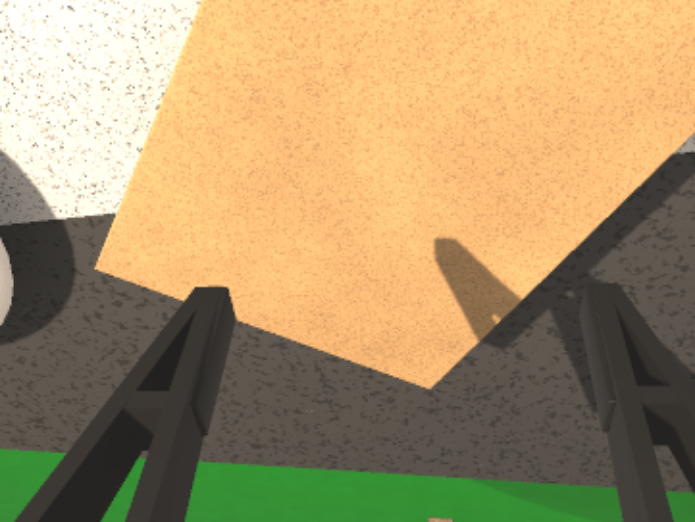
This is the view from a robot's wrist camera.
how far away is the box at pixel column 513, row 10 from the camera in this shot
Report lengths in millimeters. Approximately 179 millimetres.
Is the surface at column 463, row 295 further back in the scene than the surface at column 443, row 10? Yep.
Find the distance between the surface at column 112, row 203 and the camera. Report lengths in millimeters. Approximately 326 millimetres.
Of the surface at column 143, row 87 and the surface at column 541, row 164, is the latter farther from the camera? Nope.
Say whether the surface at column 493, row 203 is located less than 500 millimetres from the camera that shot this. Yep.
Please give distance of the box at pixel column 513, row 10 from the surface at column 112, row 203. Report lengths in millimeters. Approximately 202 millimetres.
